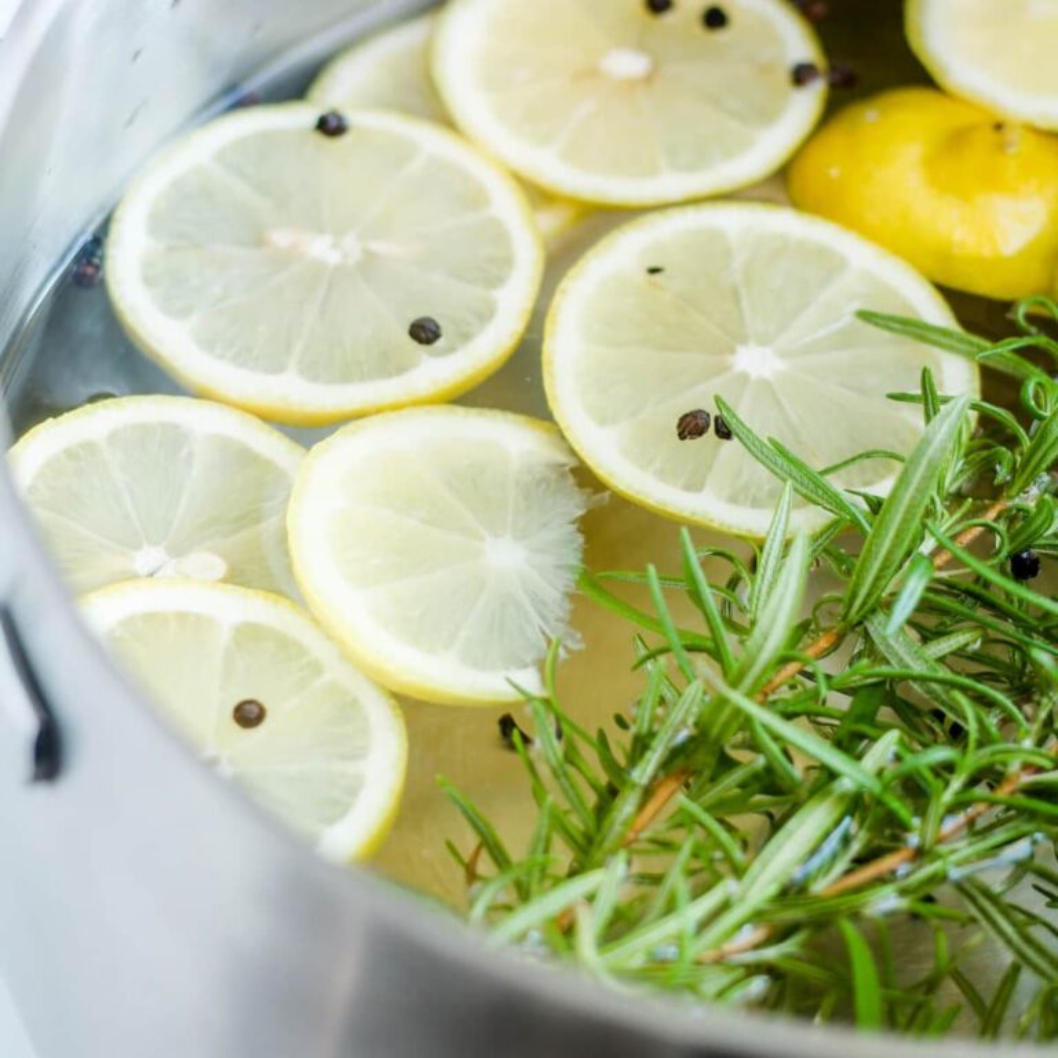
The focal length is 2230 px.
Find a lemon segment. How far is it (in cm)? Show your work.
Location: (739, 351)
Edge pixels: (544, 368), (970, 364)
Apparent size = √((970 - 544)² + (368 - 364)²) = 426 px
True size ≈ 6.0 cm
Distance = focal length · true size / apparent size = 2230 · 6.0 / 426 = 31.4 cm
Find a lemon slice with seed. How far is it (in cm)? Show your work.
Location: (323, 261)
Edge pixels: (108, 256), (537, 269)
Apparent size = √((537 - 108)² + (269 - 256)²) = 429 px
True size ≈ 6.1 cm
Distance = focal length · true size / apparent size = 2230 · 6.1 / 429 = 31.7 cm
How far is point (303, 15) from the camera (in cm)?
35.3
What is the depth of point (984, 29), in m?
0.344
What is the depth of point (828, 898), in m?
0.234
